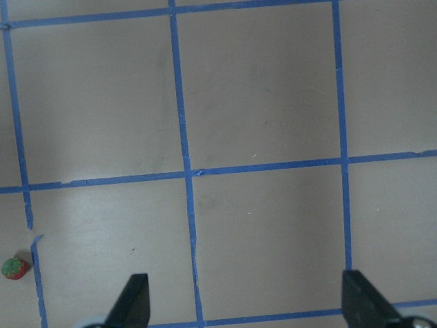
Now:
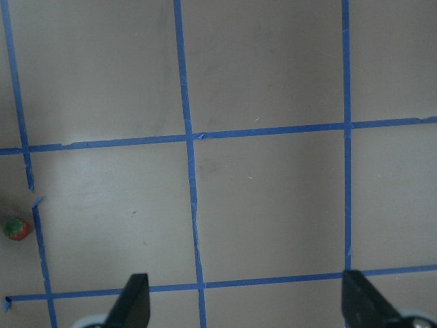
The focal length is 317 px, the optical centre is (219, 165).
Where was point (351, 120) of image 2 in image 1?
[348, 155]
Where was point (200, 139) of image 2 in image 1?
[199, 175]
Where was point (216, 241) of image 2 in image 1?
[216, 278]
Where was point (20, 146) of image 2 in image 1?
[20, 185]
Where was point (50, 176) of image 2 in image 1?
[49, 214]
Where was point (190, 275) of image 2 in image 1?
[190, 313]
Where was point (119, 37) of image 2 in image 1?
[119, 78]
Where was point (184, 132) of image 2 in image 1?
[182, 169]
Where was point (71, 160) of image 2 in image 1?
[70, 198]
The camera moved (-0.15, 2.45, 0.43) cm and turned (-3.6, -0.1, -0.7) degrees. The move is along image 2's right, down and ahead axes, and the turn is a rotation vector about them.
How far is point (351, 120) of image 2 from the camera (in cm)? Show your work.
Match in image 1: (348, 155)
Lens distortion: small
Without the rotation = (348, 155) rotated by (3.6, 0.1, 0.7) degrees = (349, 137)
Parallax in y = 137 − 120 = 17 px
Pixels from centre = 137 − 165 = -28 px
Depth = (focal length × move down − pixels from centre × move ahead) ÷ parallax = (317 × 2.45 − (-28) × 0.43) ÷ 17 = (776.65 − (-12.04)) ÷ 17 = 788.69 ÷ 17 = 46.4 cm
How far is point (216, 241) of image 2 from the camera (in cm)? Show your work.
Match in image 1: (216, 278)
Lens distortion: small
Without the rotation = (216, 278) rotated by (3.6, 0.1, 0.7) degrees = (215, 256)
Parallax in y = 256 − 241 = 15 px
Pixels from centre = 256 − 165 = 91 px
Depth = (focal length × move down − pixels from centre × move ahead) ÷ parallax = (317 × 2.45 − 91 × 0.43) ÷ 15 = (776.65 − 39.13) ÷ 15 = 737.52 ÷ 15 = 49.2 cm
